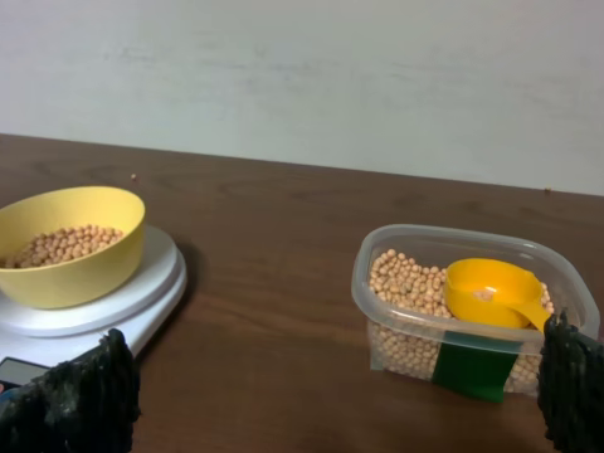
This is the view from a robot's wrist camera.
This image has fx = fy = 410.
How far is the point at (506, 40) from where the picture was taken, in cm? 48.8 cm
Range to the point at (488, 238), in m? 0.325 m
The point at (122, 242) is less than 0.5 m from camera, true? yes
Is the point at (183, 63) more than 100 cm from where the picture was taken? no
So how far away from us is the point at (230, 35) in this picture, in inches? 22.4 in
